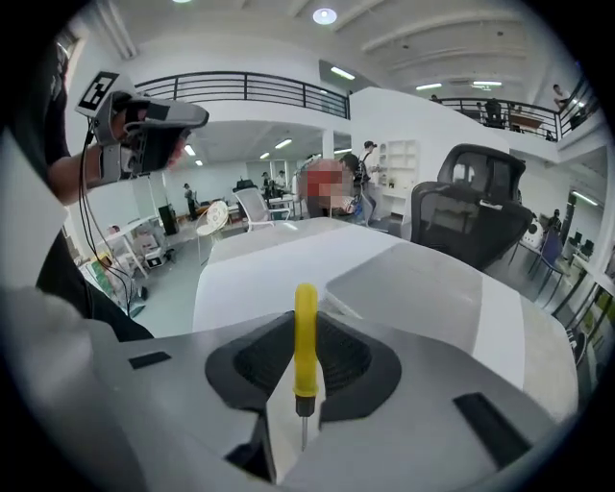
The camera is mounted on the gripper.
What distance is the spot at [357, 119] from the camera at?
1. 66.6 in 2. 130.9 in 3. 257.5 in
2
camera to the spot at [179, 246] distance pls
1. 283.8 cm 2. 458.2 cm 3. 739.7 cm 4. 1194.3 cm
1
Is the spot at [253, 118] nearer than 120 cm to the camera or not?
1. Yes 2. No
2
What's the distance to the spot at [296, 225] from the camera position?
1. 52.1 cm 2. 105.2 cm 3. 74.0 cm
3
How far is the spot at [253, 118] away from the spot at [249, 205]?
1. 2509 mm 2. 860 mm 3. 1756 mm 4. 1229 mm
1
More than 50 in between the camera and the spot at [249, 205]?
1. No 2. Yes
2
